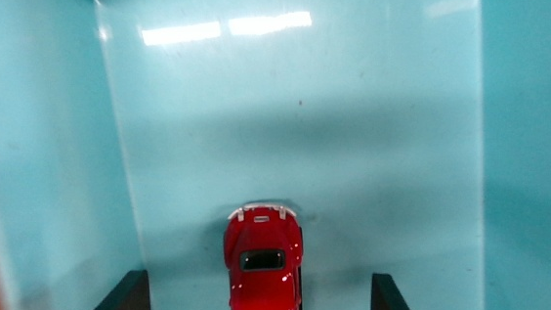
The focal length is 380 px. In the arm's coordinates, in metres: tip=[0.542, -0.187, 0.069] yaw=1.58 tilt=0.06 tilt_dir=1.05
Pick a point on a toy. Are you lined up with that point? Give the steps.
Toy: pixel (263, 242)
Going straight down, the gripper lands at: (264, 265)
Offset right in the image ≈ 0.000 m
Offset up in the image ≈ 0.009 m
Image right, in the arm's axes = (cos(yaw), sin(yaw)) = (cos(1.58), sin(1.58)) = (-0.009, 1.000)
Image up, in the arm's axes = (-sin(yaw), cos(yaw)) = (-1.000, -0.009)
Move = offset right · image right + offset up · image up = 0.000 · (-0.009, 1.000) + 0.009 · (-1.000, -0.009) = (-0.009, 0.000) m
Goal = tip + move = (0.542, -0.187) + (-0.009, 0.000) = (0.533, -0.187) m
Length of the move = √((-0.009)² + 0.000²) = 0.009 m
Lined up (within 0.02 m)? 0.009 < 0.02, so yes
